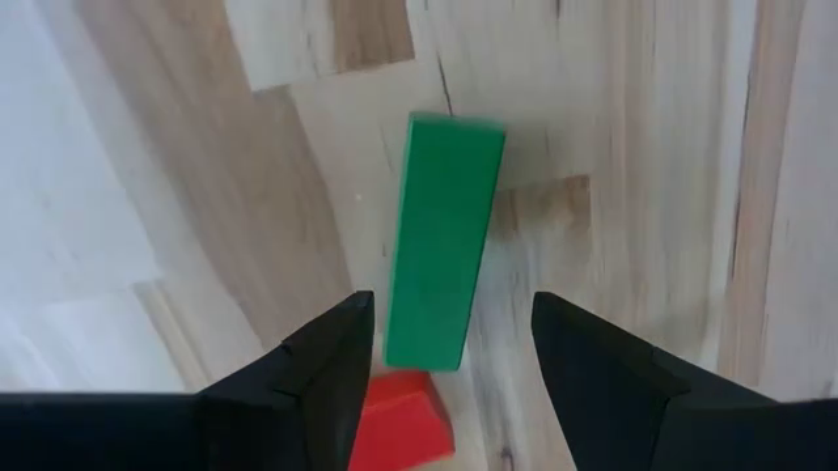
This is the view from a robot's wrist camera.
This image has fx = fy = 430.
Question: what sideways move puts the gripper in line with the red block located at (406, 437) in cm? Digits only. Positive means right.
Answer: -1.6

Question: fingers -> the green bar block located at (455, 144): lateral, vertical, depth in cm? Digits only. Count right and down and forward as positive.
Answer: [-0.2, -4.1, +1.1]

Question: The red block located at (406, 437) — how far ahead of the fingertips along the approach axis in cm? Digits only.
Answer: 1.6

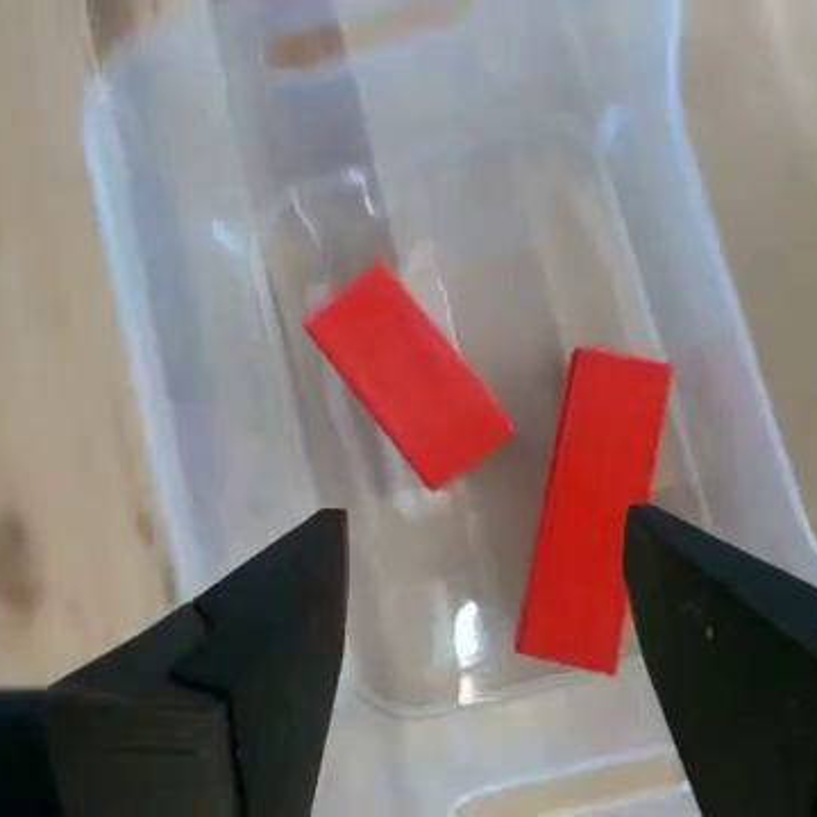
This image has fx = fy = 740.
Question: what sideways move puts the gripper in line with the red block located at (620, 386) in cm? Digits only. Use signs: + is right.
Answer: +4.5

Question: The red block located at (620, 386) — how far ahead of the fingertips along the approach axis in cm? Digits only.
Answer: 10.4

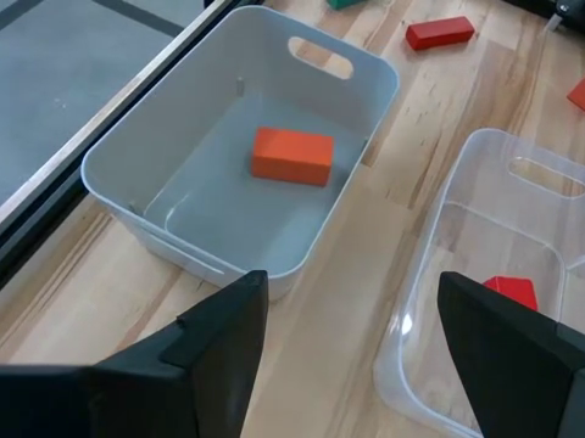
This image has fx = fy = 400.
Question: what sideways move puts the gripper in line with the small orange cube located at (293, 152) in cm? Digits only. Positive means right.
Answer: -3.5

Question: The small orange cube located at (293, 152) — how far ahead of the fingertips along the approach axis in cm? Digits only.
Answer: 20.8

